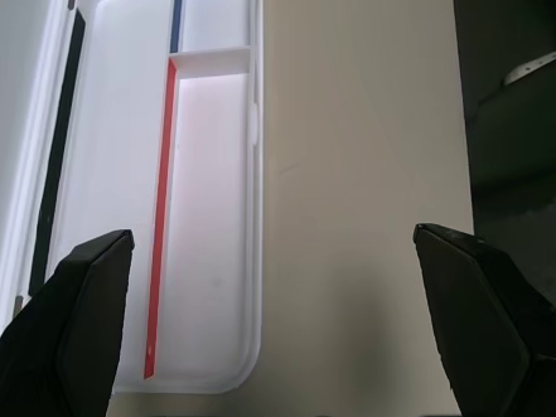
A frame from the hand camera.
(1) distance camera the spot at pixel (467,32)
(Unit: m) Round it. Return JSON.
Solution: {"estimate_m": 1.12}
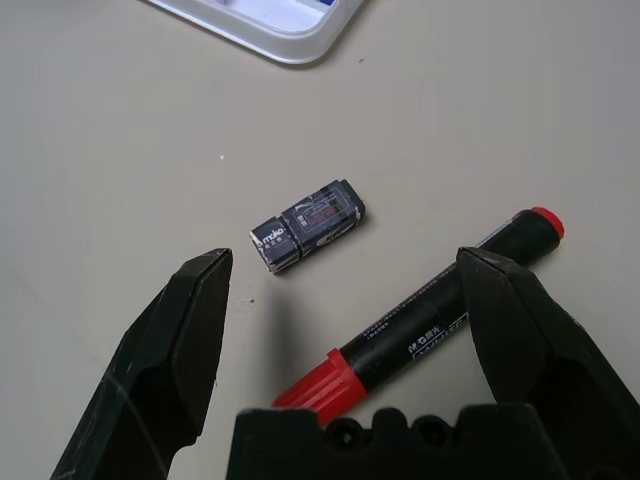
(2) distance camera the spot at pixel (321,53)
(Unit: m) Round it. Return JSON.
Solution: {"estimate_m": 0.18}
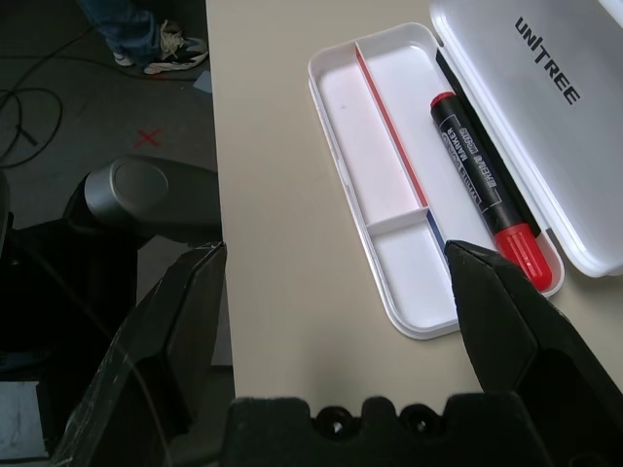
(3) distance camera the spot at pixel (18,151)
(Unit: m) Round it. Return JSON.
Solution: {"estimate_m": 1.31}
